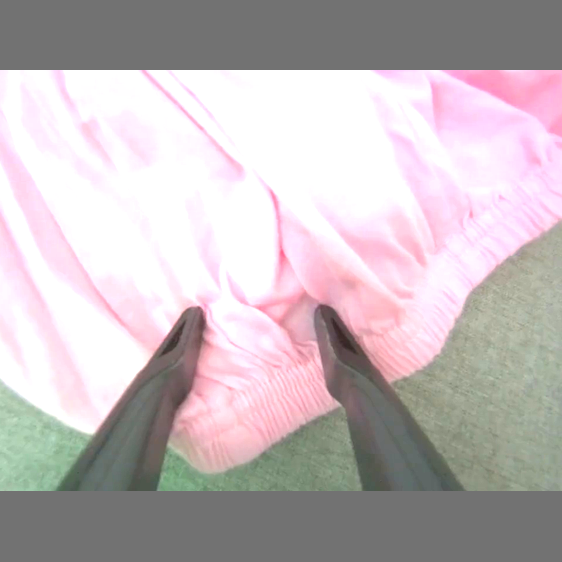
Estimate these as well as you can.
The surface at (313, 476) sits 101 mm from the camera.
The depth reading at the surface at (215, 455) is 90 mm.
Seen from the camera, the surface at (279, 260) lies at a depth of 99 mm.
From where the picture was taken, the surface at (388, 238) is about 99 mm away.
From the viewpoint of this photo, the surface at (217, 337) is 96 mm away.
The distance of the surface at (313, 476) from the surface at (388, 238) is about 86 mm.
